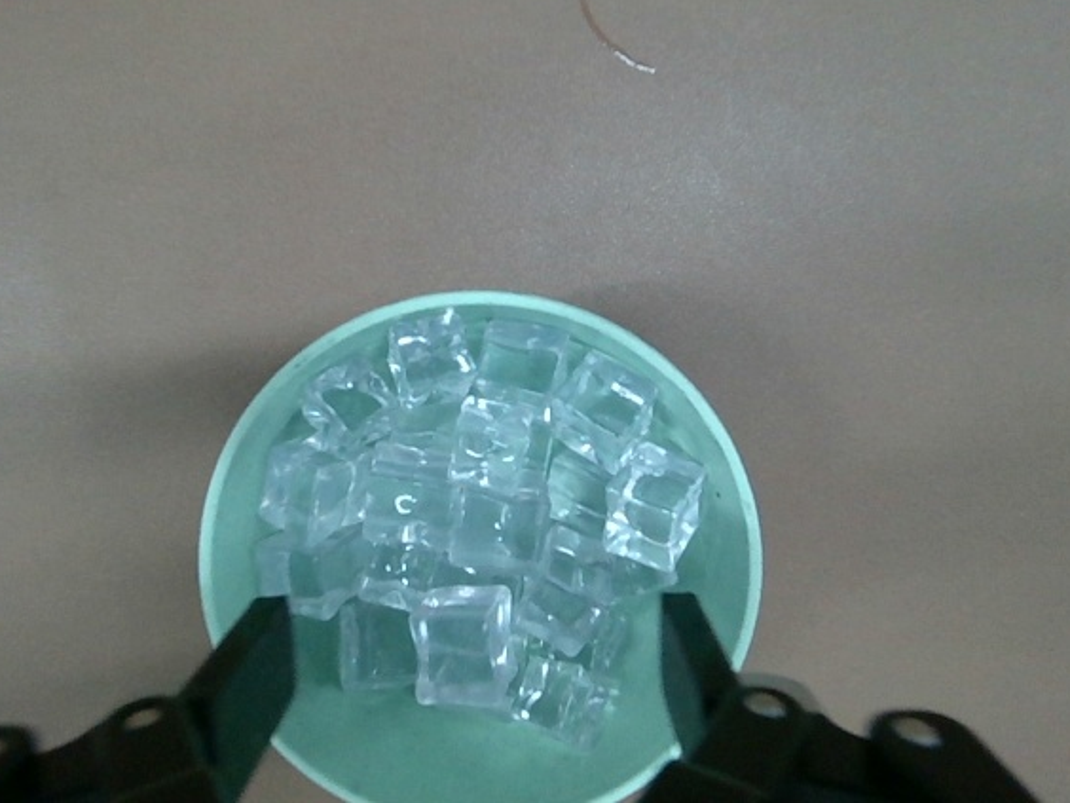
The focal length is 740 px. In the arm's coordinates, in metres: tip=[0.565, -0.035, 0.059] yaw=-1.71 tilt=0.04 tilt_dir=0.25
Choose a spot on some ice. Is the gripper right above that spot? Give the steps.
Ice: at (482, 528)
Where the gripper would land: (483, 570)
Offset right in the image ≈ -0.001 m
Offset up in the image ≈ 0.011 m
Image right, in the arm's axes = (cos(yaw), sin(yaw)) = (cos(-1.71), sin(-1.71)) = (-0.139, -0.990)
Image up, in the arm's axes = (-sin(yaw), cos(yaw)) = (0.990, -0.139)
Move = offset right · image right + offset up · image up = -0.001 · (-0.139, -0.990) + 0.011 · (0.990, -0.139) = (0.011, -0.001) m
Goal = tip + move = (0.565, -0.035) + (0.011, -0.001) = (0.576, -0.036) m
Length of the move = √(0.011² + (-0.001)²) = 0.011 m
Lined up (within 0.02 m)? 0.011 < 0.02, so yes
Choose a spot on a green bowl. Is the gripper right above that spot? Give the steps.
Green bowl: at (238, 502)
Where the gripper would land: (483, 570)
Offset right in the image ≈ -0.060 m
Offset up in the image ≈ 0.022 m
Image right, in the arm's axes = (cos(yaw), sin(yaw)) = (cos(-1.71), sin(-1.71)) = (-0.139, -0.990)
Image up, in the arm's axes = (-sin(yaw), cos(yaw)) = (0.990, -0.139)
Move = offset right · image right + offset up · image up = -0.060 · (-0.139, -0.990) + 0.022 · (0.990, -0.139) = (0.030, 0.056) m
Goal = tip + move = (0.565, -0.035) + (0.030, 0.056) = (0.595, 0.021) m
Length of the move = √(0.030² + 0.056²) = 0.064 m
Lined up (within 0.02 m)? 0.064 ≥ 0.02, so no
